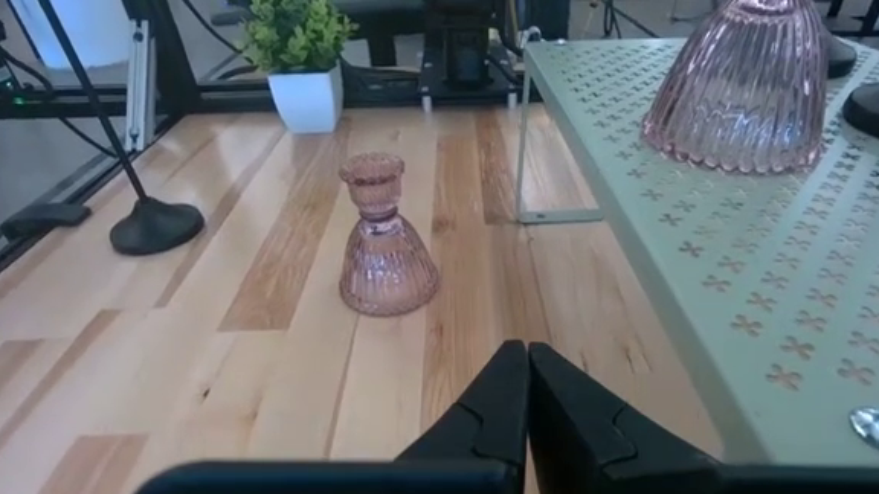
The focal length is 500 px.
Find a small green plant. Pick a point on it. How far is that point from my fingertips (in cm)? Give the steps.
Where the fingertips would meet: at (528, 363), depth ≈ 10.9 cm
Small green plant: at (298, 29), depth ≈ 48.9 cm
Ahead = object depth - fingertip depth = 48.9 - 10.9 = 38.0 cm
Right of the fingertips ≈ -19.0 cm
Down from the fingertips ≈ -26.4 cm
Distance = √(ahead² + right² + down²) = √(38.0² + (-19.0)² + (-26.4)²) = 50.0 cm
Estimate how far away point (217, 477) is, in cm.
3.5
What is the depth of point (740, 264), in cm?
13.6
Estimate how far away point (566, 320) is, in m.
0.316
